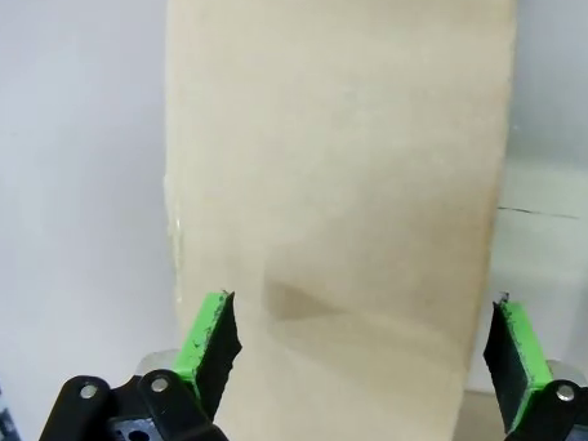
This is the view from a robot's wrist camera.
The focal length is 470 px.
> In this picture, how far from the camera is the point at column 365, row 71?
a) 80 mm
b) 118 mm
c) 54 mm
b)
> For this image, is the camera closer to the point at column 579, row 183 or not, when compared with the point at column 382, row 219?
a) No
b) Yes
a)
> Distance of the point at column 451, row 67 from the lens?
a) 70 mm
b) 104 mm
b)
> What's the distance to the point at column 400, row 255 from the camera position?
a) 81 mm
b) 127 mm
b)
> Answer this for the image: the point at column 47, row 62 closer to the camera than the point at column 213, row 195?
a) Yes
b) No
b)
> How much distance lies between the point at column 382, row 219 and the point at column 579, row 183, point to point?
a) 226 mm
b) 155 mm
b)
